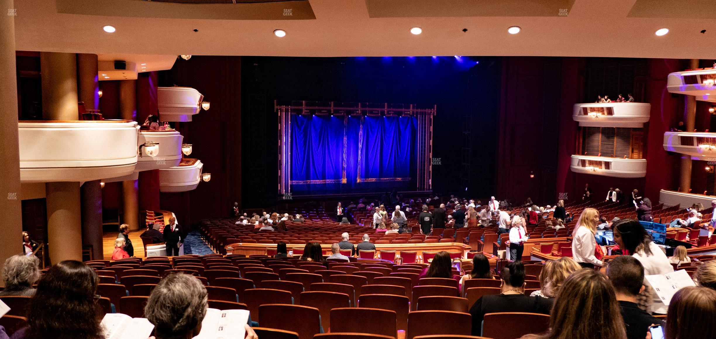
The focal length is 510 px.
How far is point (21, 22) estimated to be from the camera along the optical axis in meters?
6.12

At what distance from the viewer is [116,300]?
445 centimetres

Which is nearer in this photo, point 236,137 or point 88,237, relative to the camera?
point 88,237

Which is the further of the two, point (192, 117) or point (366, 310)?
point (192, 117)

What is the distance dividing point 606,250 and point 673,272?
6.61 metres

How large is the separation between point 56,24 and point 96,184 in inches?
249

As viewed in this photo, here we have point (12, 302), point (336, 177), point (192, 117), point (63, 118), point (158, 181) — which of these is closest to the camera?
point (12, 302)

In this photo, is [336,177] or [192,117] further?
[336,177]

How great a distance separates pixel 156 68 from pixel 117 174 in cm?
639

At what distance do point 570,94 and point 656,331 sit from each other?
2152 cm

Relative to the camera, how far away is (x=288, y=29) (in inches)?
244

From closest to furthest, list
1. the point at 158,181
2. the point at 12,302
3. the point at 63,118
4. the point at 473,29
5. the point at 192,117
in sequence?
1. the point at 12,302
2. the point at 473,29
3. the point at 63,118
4. the point at 158,181
5. the point at 192,117

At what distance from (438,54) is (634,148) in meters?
16.8

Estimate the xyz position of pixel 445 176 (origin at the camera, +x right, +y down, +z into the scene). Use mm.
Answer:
(4231, 333, 24688)

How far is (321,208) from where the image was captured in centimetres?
2189

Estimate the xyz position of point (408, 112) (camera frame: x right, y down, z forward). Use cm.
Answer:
(236, -264, 2366)

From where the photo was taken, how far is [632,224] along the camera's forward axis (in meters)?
3.81

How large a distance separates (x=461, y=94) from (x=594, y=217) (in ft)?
65.3

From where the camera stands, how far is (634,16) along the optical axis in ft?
17.3

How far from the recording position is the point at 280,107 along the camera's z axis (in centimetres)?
2145

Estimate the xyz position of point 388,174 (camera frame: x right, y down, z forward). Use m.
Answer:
(1.50, 0.24, 24.94)

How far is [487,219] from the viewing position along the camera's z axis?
15203mm

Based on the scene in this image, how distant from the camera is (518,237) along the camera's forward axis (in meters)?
8.40
